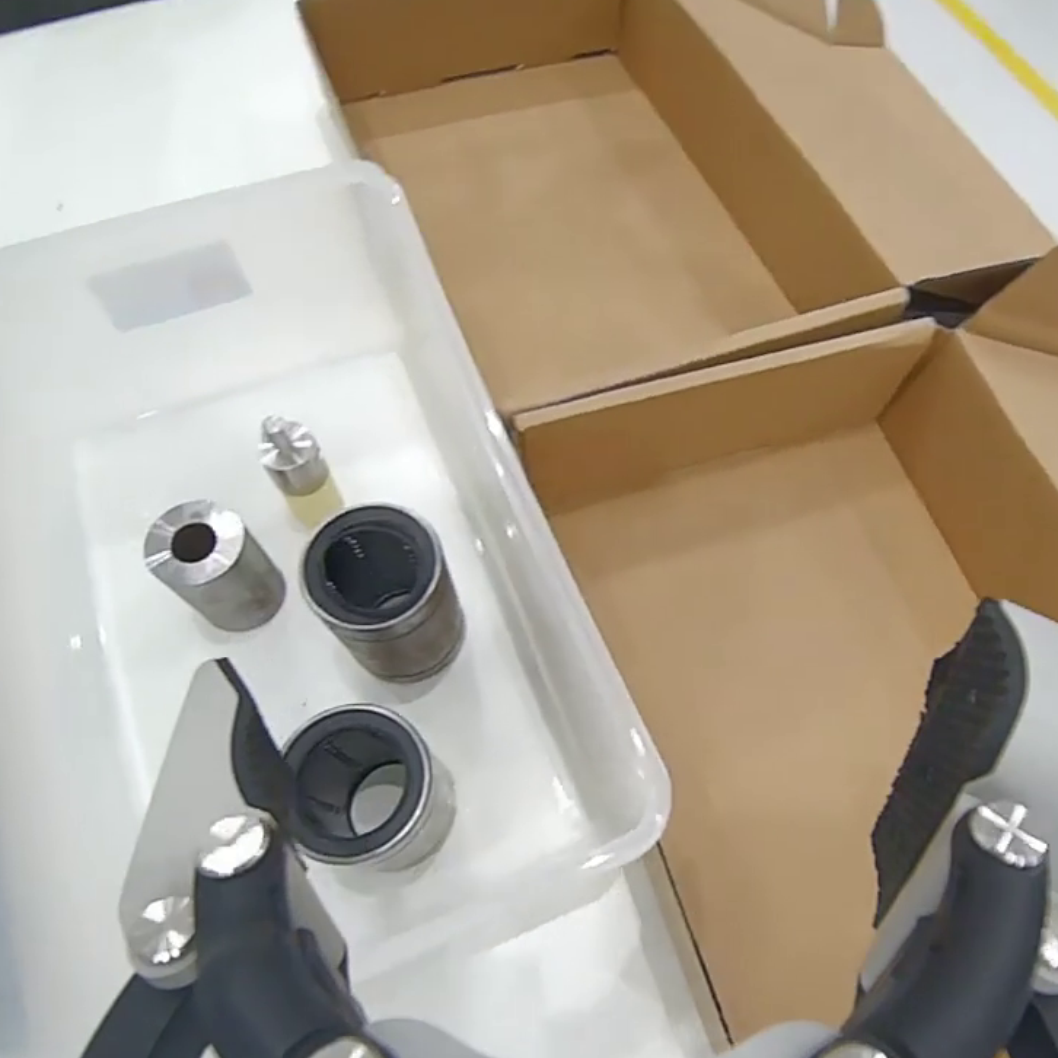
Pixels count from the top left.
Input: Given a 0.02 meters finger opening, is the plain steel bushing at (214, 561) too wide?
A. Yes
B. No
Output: A.
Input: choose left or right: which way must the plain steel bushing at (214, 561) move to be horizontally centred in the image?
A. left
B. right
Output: B.
